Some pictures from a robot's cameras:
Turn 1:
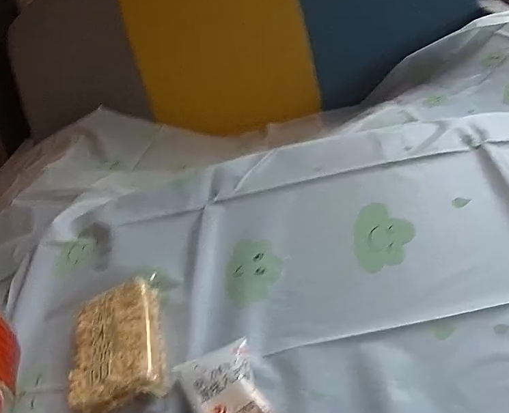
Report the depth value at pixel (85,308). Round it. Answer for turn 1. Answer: 32 centimetres.
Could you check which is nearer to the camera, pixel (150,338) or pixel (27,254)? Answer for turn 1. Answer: Pixel (150,338).
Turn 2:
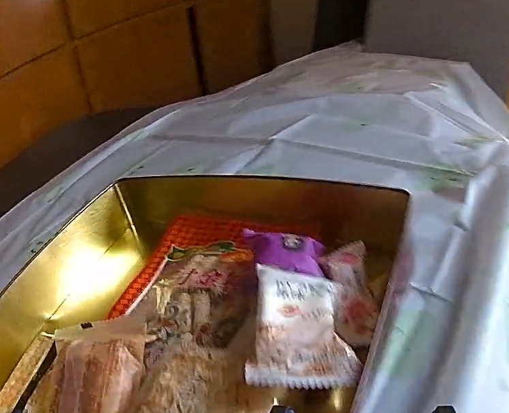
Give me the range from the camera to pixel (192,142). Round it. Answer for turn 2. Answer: 56 centimetres.
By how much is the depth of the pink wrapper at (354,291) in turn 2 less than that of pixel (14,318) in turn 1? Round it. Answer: 11 centimetres.
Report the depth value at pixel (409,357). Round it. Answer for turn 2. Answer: 22 centimetres.
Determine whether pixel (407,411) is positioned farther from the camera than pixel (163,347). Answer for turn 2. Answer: No.
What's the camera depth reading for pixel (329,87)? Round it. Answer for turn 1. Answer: 88 centimetres.
